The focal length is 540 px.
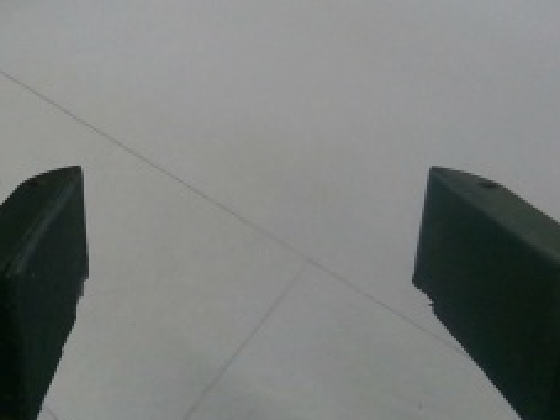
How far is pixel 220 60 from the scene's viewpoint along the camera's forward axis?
0.256 metres

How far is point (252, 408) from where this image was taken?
0.537 ft

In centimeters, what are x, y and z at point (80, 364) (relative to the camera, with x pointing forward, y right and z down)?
(16.6, -6.4, 4.9)

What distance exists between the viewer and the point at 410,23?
0.280m

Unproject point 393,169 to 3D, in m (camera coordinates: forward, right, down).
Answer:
(0.222, 0.044, -0.017)

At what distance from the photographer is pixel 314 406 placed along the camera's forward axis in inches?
6.52

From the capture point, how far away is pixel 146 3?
0.925ft

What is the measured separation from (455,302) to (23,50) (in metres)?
0.245

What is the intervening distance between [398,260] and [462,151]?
0.062 m

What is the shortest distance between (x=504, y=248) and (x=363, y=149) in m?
0.147

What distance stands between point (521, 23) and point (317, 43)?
10.5 cm

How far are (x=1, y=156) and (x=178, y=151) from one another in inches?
3.00

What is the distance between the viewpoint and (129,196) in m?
0.206

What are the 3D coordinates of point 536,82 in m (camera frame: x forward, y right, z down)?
(0.257, 0.115, -0.058)

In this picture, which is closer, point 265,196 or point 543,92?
point 265,196

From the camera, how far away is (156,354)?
0.171m

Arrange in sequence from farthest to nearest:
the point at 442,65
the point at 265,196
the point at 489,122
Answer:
the point at 442,65, the point at 489,122, the point at 265,196

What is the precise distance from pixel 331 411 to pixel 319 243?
0.058 meters

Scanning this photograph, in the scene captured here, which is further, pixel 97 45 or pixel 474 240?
pixel 97 45

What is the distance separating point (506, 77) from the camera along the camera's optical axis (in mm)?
258

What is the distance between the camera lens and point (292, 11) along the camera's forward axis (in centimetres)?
28.3

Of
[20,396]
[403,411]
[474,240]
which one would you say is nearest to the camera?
[20,396]

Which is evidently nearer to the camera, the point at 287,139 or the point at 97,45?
the point at 287,139
